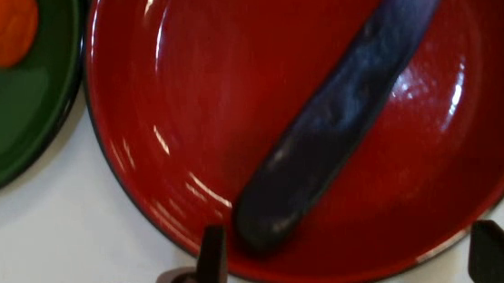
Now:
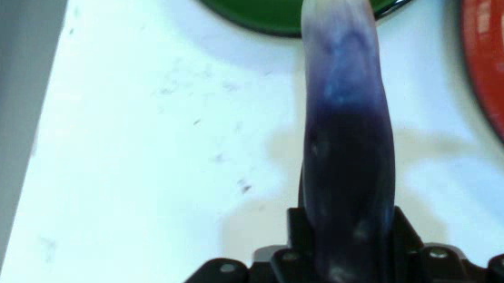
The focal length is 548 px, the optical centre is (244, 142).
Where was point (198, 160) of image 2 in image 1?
out of view
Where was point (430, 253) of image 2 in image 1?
on the gripper
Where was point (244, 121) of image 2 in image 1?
out of view
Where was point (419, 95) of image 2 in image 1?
[116, 211]
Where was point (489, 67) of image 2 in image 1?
[145, 178]
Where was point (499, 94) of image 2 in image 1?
[162, 200]
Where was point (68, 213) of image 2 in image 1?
out of view
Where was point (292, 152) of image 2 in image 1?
out of view
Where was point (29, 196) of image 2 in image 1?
out of view
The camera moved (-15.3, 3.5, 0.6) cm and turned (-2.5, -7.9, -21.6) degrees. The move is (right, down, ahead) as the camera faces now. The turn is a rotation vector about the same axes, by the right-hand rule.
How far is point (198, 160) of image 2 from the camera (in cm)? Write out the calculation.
Match in image 1: out of view, so can't triangulate
Depth by eye ≈ 40.4 cm
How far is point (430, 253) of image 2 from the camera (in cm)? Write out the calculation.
Match in image 1: it moves with the camera, so can't triangulate
Depth by eye ≈ 13.8 cm
